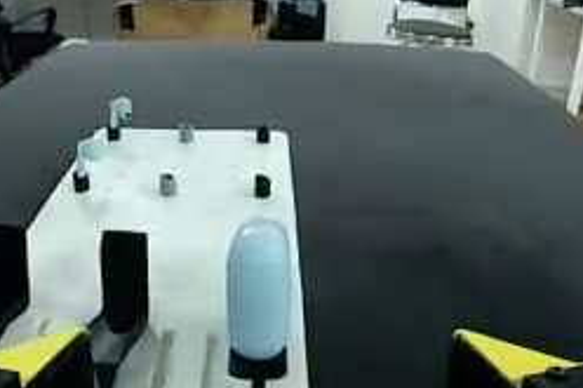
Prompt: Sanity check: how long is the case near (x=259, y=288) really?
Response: 2.3 inches

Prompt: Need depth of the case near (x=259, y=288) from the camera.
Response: 6.5 inches

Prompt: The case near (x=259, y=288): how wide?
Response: 0.9 inches

